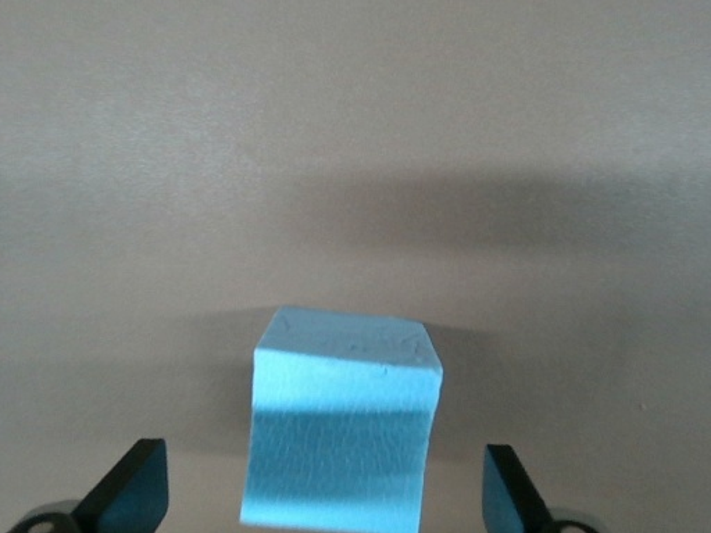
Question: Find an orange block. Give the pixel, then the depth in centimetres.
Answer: No orange block in this image

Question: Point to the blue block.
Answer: (343,439)

